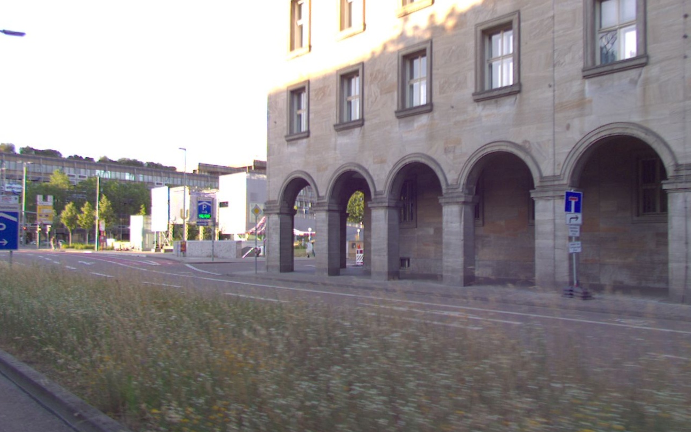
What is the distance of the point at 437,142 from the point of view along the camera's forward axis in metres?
19.0

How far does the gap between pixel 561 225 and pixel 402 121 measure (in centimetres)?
770

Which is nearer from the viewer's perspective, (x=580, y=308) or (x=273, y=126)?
(x=580, y=308)

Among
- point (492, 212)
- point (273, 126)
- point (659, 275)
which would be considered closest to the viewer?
point (659, 275)

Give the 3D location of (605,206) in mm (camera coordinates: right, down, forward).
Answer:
(9022, -337, 17834)

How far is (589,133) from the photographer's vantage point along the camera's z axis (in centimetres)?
1491

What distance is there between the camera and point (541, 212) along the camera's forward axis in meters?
19.6

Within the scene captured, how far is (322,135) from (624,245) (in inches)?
518

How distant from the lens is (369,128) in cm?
2168

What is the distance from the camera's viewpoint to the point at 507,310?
533 inches

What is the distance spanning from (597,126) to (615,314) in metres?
5.35

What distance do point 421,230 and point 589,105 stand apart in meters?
10.4

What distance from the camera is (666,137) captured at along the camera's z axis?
13.4m

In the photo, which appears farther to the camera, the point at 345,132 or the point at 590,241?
the point at 345,132

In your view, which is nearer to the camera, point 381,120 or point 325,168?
point 381,120

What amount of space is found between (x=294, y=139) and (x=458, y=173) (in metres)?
9.58

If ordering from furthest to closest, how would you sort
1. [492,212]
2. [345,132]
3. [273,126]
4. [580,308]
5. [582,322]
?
[273,126] > [345,132] > [492,212] > [580,308] > [582,322]

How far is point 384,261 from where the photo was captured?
68.3 feet

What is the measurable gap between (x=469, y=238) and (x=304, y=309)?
24.3 ft

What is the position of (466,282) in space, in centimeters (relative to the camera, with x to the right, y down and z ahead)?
(419, 223, 1804)

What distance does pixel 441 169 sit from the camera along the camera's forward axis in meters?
18.9

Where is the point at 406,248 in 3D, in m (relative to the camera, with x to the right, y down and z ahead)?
(2.86, 1.47, 24.55)

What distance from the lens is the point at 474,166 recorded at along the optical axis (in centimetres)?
1786
